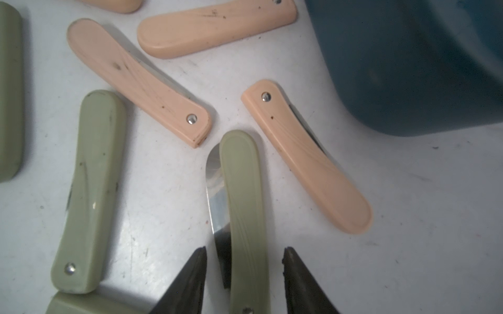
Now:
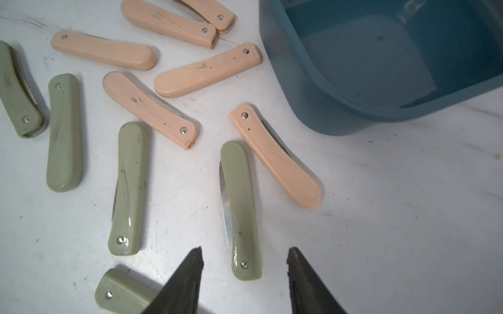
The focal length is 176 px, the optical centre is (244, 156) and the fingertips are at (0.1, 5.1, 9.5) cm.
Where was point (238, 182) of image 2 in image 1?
[244, 188]
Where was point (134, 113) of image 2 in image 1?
[113, 85]
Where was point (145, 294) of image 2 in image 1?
out of view
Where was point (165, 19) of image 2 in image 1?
out of view
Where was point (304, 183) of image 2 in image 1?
[348, 201]
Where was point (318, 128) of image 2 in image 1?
[376, 121]
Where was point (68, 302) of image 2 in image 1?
out of view
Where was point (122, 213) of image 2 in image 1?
[77, 229]
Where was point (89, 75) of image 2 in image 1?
[42, 13]
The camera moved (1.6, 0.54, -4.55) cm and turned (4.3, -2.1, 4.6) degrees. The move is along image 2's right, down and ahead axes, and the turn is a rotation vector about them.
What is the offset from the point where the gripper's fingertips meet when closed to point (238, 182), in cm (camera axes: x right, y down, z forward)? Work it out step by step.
Same point in image 1: (244, 188)
Lens distortion: small
With the camera's turn undone = (244, 188) rotated by (-4.3, 2.1, -4.6) degrees = (254, 202)
Shift in y = 202 - 182 = 20 px
Pixels from centre = 202 - 156 = 46 px
Depth = (focal length * move down - pixels from centre * move ahead) / shift = (176 * 0.54 - 46 * (-4.55)) / 20 = (95.04 - (-209.3)) / 20 = 304.34 / 20 = 15.2 cm
Right of the camera = (x - centre x) * depth / focal length = (238 - 244) * 15.2 / 176 = -0.5 cm
Down from the camera = (y - centre y) * depth / focal length = (182 - 156) * 15.2 / 176 = 2.2 cm
From the fingertips = (right, down, depth) - fingertips = (-0.5, 2.2, 15.2) - (0.1, 5.1, 9.5) = (-0.6, -2.9, 5.7) cm
If I closed now, would that point be between the fingertips? no
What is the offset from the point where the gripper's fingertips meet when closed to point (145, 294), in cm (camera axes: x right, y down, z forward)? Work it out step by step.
Same point in image 1: out of view, so can't triangulate
Depth ~ 12.5 cm
Right of the camera ~ -7.1 cm
Down from the camera ~ 9.1 cm
From the fingertips = (right, down, depth) - fingertips = (-7.1, 9.1, 12.5) - (0.1, 5.1, 9.5) = (-7.2, 4.0, 3.0) cm
If I closed now, would that point be between the fingertips? no
